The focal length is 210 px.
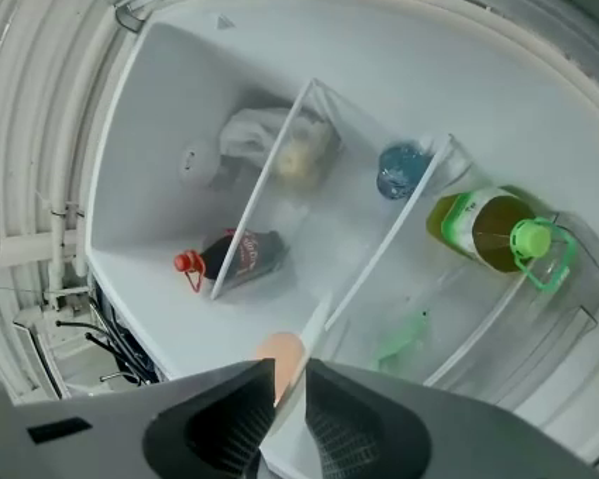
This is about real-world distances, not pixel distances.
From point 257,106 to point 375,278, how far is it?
19.38 inches

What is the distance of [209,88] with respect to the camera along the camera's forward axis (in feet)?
1.147

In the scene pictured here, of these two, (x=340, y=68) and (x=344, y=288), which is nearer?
(x=340, y=68)

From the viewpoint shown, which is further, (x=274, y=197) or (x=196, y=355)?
(x=274, y=197)

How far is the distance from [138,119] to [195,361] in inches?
15.51

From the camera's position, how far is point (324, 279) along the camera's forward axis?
581 mm

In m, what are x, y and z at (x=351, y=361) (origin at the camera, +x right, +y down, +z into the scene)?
(0.113, 0.258, 0.403)

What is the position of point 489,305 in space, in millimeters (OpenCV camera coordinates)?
(369, 117, 320)

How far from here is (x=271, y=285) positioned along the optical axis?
1.731ft

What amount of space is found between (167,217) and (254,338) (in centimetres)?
32.7

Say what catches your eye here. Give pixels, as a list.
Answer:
- egg (282, 361)
- dark bottle (237, 258)

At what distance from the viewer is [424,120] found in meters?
0.232

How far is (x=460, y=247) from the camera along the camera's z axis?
26.0cm

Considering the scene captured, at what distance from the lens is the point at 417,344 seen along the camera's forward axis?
38.0 centimetres

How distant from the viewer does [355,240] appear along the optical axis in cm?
54.2

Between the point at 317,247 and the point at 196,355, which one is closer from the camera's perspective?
the point at 196,355

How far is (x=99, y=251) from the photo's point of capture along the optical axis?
1.036ft
